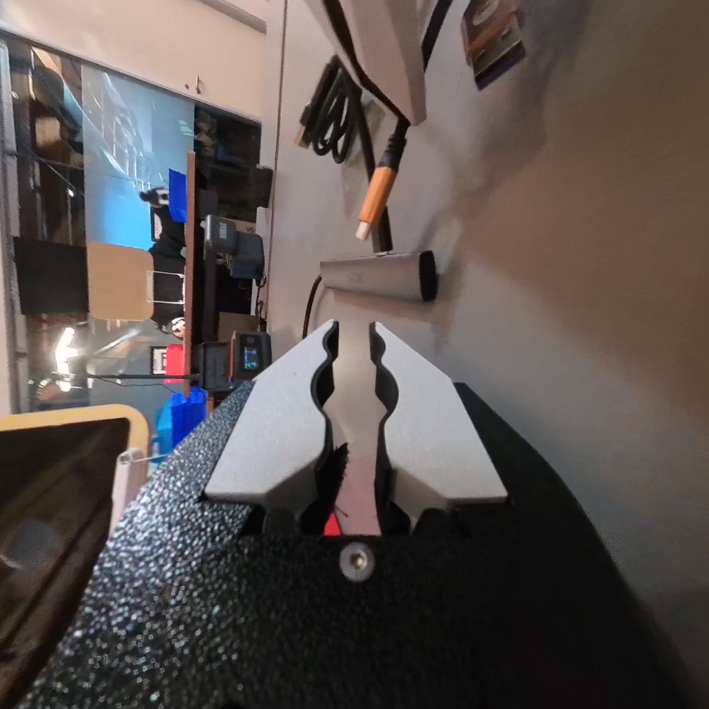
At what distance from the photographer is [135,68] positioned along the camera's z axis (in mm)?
2892

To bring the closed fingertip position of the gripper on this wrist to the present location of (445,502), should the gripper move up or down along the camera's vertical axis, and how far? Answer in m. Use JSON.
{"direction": "down", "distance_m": 0.046}

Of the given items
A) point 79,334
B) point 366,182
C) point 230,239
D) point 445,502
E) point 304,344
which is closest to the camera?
point 445,502

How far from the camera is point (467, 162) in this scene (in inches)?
4.61

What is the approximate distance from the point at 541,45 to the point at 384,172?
57mm

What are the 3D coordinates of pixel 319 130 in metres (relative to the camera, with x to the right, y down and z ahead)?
(-0.023, -0.148, 0.196)

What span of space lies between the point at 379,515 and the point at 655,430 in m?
0.128

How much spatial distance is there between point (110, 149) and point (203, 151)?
2.801ft

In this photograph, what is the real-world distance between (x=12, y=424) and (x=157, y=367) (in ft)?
7.161

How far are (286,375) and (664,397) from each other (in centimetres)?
9.7

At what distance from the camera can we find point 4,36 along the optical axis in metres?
2.512

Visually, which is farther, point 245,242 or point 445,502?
point 245,242

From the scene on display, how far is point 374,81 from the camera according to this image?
10.0 cm

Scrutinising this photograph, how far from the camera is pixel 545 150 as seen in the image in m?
0.090

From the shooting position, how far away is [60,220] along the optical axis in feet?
9.513

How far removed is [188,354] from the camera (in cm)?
152.2

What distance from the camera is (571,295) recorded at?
8.3 centimetres

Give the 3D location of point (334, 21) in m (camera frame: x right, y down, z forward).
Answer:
(-0.006, -0.108, 0.097)

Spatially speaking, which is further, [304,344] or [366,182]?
[366,182]

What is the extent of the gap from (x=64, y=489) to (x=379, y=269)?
44.9cm

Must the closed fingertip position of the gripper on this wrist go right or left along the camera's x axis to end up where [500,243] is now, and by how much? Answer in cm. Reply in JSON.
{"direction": "right", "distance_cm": 5.1}

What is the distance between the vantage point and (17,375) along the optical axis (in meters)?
2.936

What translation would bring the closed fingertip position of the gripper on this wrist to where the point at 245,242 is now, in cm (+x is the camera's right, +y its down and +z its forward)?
(-18.2, -17.1, 34.4)

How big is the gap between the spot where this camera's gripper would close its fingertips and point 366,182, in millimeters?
103

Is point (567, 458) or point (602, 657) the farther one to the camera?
point (567, 458)

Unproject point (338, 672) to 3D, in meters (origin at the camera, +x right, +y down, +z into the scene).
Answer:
(-0.002, 0.042, 0.039)

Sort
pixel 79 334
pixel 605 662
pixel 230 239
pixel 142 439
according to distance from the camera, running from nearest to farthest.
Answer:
pixel 605 662
pixel 142 439
pixel 230 239
pixel 79 334
